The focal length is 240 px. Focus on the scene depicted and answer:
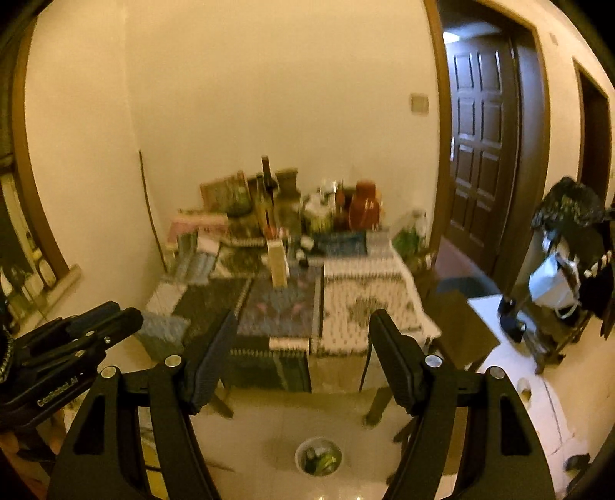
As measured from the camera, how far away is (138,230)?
1056 millimetres

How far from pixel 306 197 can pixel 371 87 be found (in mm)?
581

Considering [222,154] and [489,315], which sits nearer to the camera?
[222,154]

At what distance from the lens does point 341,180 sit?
40.65 inches

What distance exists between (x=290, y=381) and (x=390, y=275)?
0.391 meters

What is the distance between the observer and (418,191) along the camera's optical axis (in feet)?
3.324

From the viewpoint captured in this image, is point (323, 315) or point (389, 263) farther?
point (389, 263)

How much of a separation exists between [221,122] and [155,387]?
1117 mm

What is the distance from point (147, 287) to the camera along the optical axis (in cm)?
111.0

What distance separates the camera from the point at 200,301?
613 millimetres

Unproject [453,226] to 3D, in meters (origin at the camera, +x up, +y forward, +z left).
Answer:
(0.272, 1.928, -1.471)

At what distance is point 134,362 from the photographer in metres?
0.923

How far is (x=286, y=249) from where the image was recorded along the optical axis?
2.596ft

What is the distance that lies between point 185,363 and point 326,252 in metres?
0.700

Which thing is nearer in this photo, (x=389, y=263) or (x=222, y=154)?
(x=389, y=263)

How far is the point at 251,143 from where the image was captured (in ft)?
3.185

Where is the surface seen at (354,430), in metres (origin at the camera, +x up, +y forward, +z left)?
(-0.791, 0.831, -0.243)

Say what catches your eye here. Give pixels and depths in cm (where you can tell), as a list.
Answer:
- tall beige carton (278,264): 63.4 cm
- low white table (511,346)
